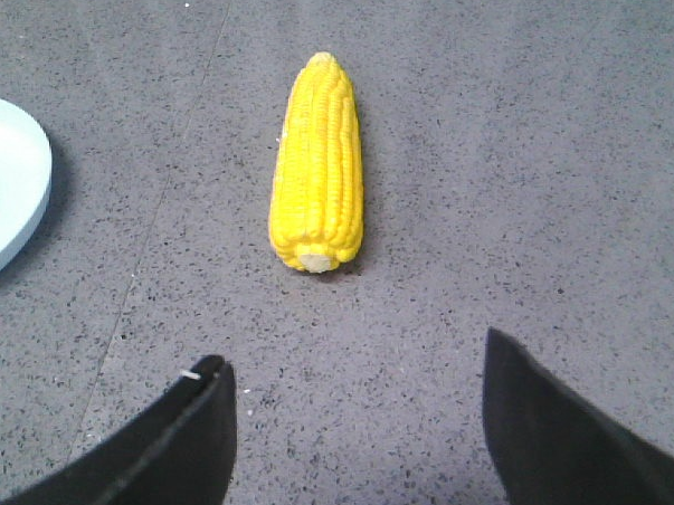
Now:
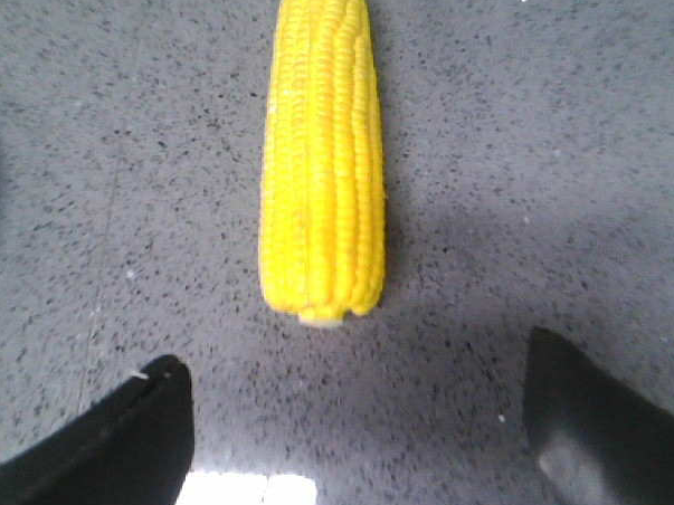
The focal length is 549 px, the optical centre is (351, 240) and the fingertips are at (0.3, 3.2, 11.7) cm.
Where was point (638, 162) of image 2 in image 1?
[551, 191]
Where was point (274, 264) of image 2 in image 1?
[280, 213]
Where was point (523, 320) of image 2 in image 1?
[471, 285]
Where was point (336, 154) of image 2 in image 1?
[329, 150]
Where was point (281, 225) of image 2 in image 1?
[287, 188]
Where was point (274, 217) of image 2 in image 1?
[282, 186]
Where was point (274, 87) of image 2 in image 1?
[286, 121]
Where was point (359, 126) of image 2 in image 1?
[345, 139]
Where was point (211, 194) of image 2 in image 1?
[234, 203]
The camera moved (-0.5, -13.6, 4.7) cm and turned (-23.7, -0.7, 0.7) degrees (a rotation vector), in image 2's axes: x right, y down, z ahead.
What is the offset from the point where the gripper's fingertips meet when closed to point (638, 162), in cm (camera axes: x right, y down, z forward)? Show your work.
Match in image 1: (551, 191)
Lens distortion: small
Without the rotation = (551, 191) rotated by (23.7, 0.7, -0.7) degrees = (585, -66)
Parallax in y = -66 - 162 = -228 px
Pixels from centre = -66 - 240 = -306 px
Depth = (focal length * move down - pixels from centre * move ahead) / parallax = (549 * (-13.6) - (-306) * 4.7) / (-228) = (-7466.4 - (-1438.2)) / (-228) = -6028.2 / (-228) = 26.4 cm
Right of the camera: about 13.6 cm
Down from the camera: about -3.7 cm
Offset = (right, down, depth) - fingertips = (13.6, -3.7, 26.4) - (0.3, 3.2, 11.7) = (13.3, -6.9, 14.7) cm
Is that point where the fingertips would close? no
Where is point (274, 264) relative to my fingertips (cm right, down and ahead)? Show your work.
Match in image 1: (280, 213)
Lens distortion: small
Without the rotation = (280, 213) rotated by (23.7, 0.7, -0.7) degrees = (277, -33)
Parallax in y = -33 - 264 = -297 px
Pixels from centre = -33 - 240 = -273 px
Depth = (focal length * move down - pixels from centre * move ahead) / parallax = (549 * (-13.6) - (-273) * 4.7) / (-297) = (-7466.4 - (-1283.1)) / (-297) = -6183.3 / (-297) = 20.8 cm
Right of the camera = (x - centre x) * depth / focal length = (274 - 351) * 20.8 / 549 = -2.9 cm
Down from the camera = (y - centre y) * depth / focal length = (264 - 240) * 20.8 / 549 = 0.9 cm
Offset = (right, down, depth) - fingertips = (-2.9, 0.9, 20.8) - (0.3, 3.2, 11.7) = (-3.2, -2.3, 9.1) cm
Is that point where the fingertips would close? no
